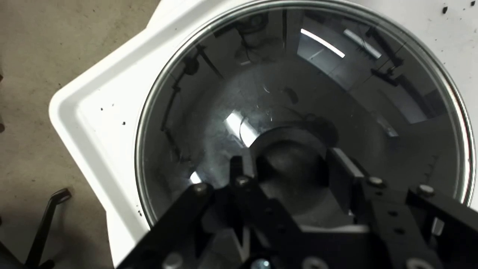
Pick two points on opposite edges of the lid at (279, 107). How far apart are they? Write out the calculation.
Real size ~ 25.1 cm
Edge pixels: (141, 117), (457, 95)
Apparent size = sqrt((457 - 141)**2 + (117 - 95)**2) = 317 px
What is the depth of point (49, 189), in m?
1.174
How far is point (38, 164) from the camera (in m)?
1.163
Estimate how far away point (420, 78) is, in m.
0.218
